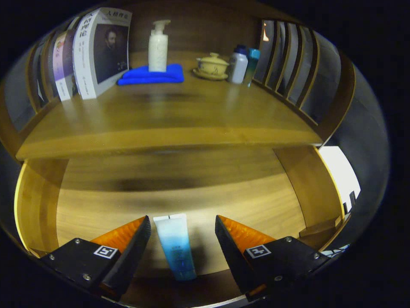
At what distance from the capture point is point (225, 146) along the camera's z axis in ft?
0.484

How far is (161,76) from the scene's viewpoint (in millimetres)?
238

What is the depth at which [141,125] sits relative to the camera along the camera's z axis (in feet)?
0.474

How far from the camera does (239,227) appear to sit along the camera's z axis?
0.375ft

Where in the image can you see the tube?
(175, 245)

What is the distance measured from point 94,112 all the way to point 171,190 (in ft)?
0.607

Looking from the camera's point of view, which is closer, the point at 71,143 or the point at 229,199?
the point at 71,143

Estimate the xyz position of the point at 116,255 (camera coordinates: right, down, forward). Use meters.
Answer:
(-0.053, 0.075, 0.052)

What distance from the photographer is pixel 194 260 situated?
0.479 feet

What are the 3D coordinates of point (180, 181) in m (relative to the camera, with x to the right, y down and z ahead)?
(-0.040, 0.052, 0.226)

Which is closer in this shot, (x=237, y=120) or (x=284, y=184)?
(x=237, y=120)

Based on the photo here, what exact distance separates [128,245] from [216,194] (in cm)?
16.9

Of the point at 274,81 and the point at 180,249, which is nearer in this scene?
the point at 180,249

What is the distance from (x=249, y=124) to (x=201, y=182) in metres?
0.131

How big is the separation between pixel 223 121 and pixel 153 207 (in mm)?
173

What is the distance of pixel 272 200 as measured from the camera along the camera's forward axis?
0.237m

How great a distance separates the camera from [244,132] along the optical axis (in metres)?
0.172

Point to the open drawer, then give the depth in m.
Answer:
(178, 201), 0.202 m

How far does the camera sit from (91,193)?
169 mm
